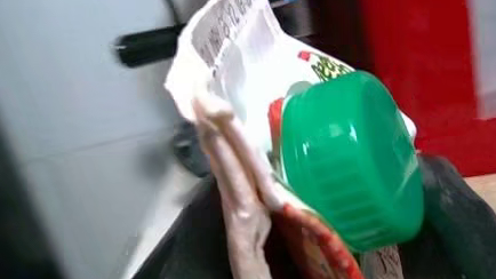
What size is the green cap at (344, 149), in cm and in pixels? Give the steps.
Actual span ~ 2.7 cm
Endpoints: (322, 82), (377, 247)
Span in pixels = sqrt((377 - 322)**2 + (247 - 82)**2) = 174 px
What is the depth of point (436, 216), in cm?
6.9
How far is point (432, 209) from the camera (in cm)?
7.1
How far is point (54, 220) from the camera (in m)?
0.534
